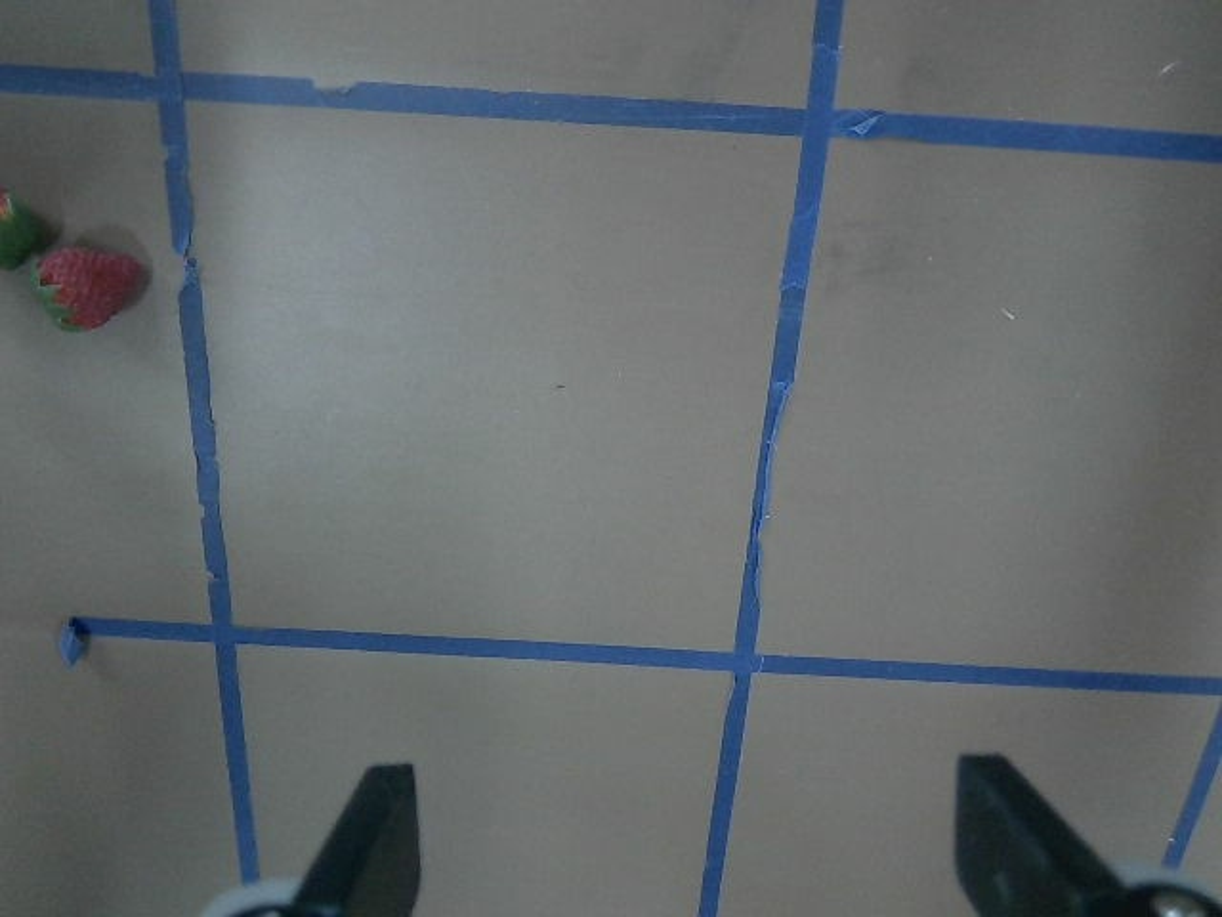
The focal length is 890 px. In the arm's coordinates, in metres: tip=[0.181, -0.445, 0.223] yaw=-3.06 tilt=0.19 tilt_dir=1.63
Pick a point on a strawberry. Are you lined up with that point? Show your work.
Strawberry: at (83, 285)
Going straight down, the gripper lands at: (648, 441)
Offset right in the picture ≈ -0.216 m
Offset up in the picture ≈ 0.073 m
Picture right, in the arm's axes = (cos(yaw), sin(yaw)) = (cos(-3.06), sin(-3.06)) = (-0.997, -0.082)
Picture up, in the arm's axes = (-sin(yaw), cos(yaw)) = (0.082, -0.997)
Move = offset right × picture right + offset up × picture up = -0.216 × (-0.997, -0.082) + 0.073 × (0.082, -0.997) = (0.221, -0.055) m
Target = tip + move = (0.181, -0.445) + (0.221, -0.055) = (0.402, -0.500) m
Distance to move = √(0.221² + (-0.055)²) = 0.228 m
Lined up (within 0.02 m)? 0.228 ≥ 0.02, so no
